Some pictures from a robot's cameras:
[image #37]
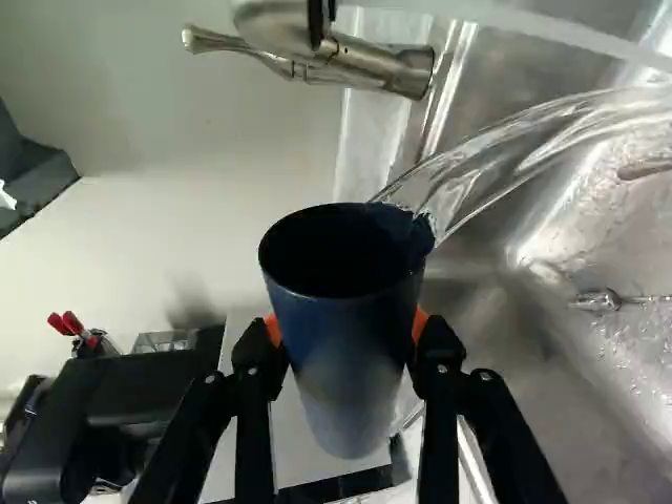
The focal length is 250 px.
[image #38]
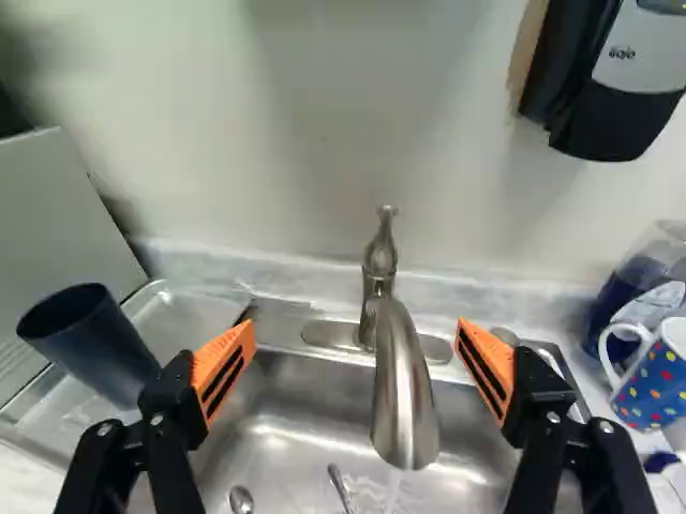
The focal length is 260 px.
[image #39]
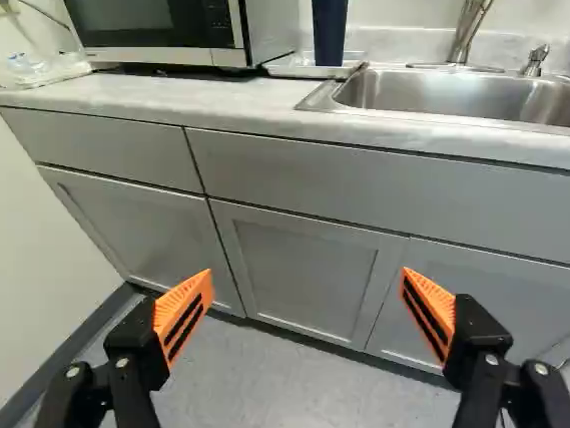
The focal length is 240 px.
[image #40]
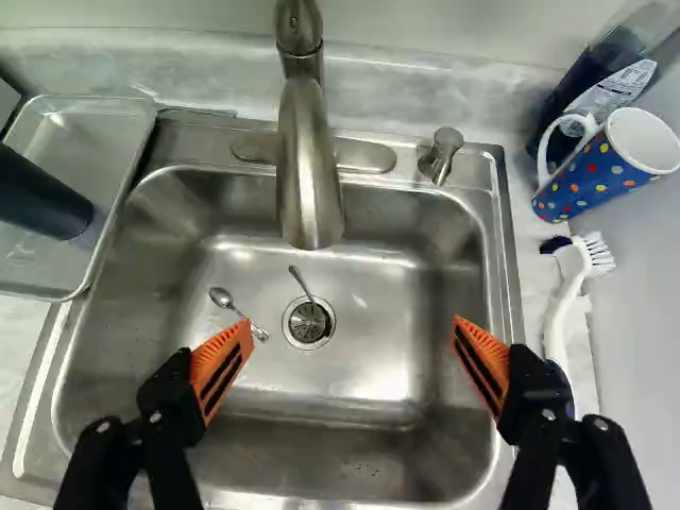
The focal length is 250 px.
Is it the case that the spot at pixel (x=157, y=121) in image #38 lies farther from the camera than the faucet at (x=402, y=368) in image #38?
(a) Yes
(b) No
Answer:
(a)
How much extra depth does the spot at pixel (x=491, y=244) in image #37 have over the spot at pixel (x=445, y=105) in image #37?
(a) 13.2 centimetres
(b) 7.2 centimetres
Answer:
(a)
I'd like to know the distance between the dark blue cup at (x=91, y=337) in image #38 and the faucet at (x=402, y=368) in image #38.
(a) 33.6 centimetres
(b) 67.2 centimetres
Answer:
(a)
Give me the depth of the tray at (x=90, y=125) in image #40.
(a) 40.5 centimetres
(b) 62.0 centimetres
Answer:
(a)
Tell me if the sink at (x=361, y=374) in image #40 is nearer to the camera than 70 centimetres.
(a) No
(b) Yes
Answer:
(b)
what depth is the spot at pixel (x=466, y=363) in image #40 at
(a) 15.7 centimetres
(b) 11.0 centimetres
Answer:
(a)
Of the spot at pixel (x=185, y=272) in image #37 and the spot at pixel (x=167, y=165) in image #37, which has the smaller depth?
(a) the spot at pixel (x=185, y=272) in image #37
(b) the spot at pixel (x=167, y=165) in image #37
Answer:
(b)
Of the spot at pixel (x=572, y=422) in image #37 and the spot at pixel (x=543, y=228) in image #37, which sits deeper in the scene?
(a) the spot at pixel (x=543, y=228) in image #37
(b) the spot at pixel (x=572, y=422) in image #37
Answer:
(a)
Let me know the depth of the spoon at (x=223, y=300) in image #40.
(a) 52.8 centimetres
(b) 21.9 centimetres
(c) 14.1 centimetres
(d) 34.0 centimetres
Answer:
(a)
